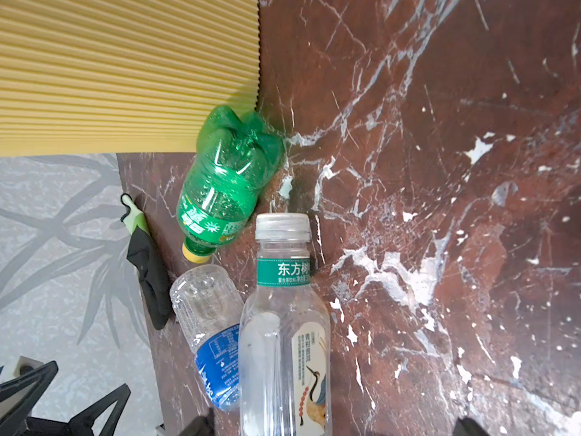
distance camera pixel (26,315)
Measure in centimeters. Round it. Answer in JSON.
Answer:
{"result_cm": 66}
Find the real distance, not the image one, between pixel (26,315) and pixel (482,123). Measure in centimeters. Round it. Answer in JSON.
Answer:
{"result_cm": 81}
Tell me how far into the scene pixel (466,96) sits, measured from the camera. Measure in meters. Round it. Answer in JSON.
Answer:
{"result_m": 0.15}
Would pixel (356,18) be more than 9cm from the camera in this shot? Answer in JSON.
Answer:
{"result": true}
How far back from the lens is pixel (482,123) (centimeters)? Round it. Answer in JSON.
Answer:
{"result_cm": 15}
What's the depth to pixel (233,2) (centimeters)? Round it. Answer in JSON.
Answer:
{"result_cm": 27}
